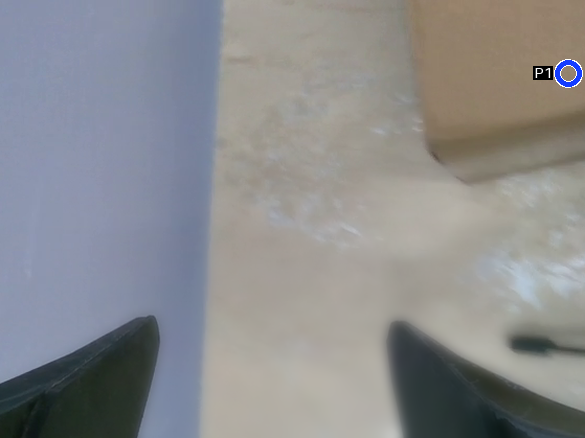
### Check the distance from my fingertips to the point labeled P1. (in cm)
That's about 12.2 cm.

